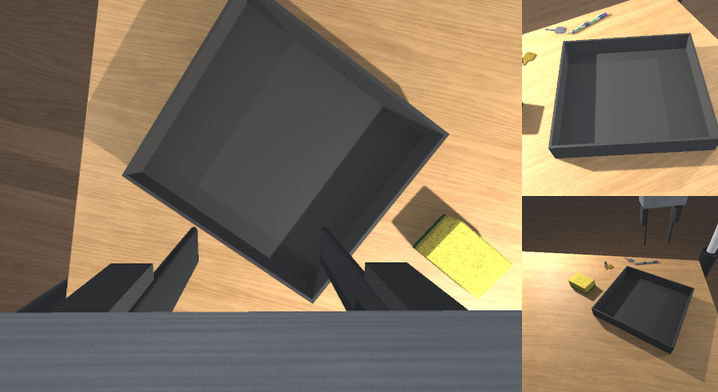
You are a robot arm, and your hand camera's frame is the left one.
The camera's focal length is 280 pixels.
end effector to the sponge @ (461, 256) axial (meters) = 0.211
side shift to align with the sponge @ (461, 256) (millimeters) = 279 to the right
